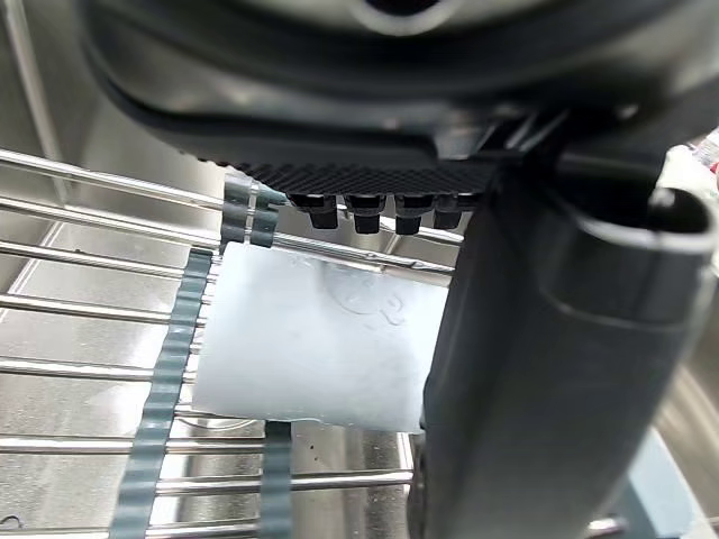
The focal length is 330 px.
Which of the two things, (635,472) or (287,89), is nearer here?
(287,89)

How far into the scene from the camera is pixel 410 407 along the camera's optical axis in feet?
0.528

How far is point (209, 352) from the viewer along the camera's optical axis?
144 millimetres

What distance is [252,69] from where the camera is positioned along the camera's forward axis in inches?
1.73

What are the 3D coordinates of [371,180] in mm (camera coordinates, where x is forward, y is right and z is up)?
(70, -1, 22)

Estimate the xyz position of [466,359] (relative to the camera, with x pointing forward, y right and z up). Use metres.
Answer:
(0.061, 0.017, -0.014)

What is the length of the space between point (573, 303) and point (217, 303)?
0.478 ft

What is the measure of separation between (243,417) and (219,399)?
0.042 ft

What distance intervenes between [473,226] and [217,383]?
0.129 metres

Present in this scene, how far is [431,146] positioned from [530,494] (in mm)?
64

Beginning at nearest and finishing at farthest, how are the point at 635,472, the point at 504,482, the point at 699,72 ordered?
the point at 699,72, the point at 504,482, the point at 635,472

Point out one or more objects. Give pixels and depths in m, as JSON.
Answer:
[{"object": "cup", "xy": [315, 348], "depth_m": 0.158}]

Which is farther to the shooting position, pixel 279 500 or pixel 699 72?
pixel 279 500

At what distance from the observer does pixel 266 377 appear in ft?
0.490

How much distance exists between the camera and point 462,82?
0.143 ft

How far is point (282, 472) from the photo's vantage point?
0.469ft

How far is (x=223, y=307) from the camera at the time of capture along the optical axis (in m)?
0.153

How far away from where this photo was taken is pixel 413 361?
16.8cm
